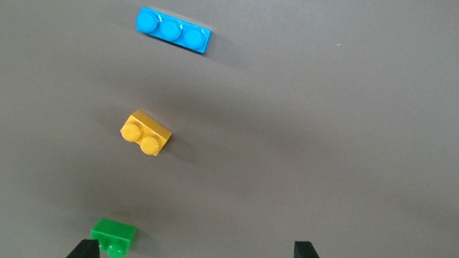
Could you tell me the width of the block in centimeters? 4.2 centimeters.
I need the width of the green brick located at (114, 236). I need it in centimeters. 6.5 centimeters.
Quick question, how long is the block in centimeters? 6.3 centimeters.
how far the blue brick located at (174, 30) from the green brick located at (114, 236)
I need it in centimeters. 33.3 centimeters.
